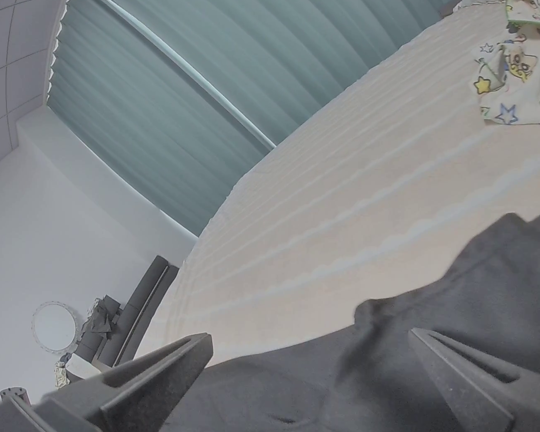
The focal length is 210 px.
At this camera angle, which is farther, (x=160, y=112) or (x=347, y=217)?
(x=160, y=112)

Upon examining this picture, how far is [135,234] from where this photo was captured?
2.216 m

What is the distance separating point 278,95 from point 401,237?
1456 millimetres

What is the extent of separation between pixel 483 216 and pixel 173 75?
1.902 meters

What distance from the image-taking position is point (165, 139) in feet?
5.934

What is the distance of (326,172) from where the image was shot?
1.325ft

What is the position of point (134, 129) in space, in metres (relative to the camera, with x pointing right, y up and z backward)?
(-1.270, 0.799, -1.801)

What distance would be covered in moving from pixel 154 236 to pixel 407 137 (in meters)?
2.577

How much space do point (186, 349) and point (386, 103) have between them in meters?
0.538

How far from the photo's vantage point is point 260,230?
1.571ft

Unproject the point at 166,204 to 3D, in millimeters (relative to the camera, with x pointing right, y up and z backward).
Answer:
(-1165, 132, -2357)

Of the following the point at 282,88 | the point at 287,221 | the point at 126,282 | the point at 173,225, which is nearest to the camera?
the point at 287,221

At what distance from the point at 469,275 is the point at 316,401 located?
0.438ft

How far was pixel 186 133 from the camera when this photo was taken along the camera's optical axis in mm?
1724

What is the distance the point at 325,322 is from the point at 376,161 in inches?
9.19

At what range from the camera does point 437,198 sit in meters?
0.159

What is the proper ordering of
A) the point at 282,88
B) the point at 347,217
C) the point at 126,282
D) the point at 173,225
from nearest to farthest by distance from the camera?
1. the point at 347,217
2. the point at 282,88
3. the point at 126,282
4. the point at 173,225

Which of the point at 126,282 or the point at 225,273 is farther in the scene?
the point at 126,282

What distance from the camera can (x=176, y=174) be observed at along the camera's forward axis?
2.041 m

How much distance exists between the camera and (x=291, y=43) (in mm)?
1127

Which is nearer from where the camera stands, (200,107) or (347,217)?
(347,217)

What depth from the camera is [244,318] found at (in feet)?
0.959

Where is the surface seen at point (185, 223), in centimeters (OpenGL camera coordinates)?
(-99.1, -7.7, -248.6)
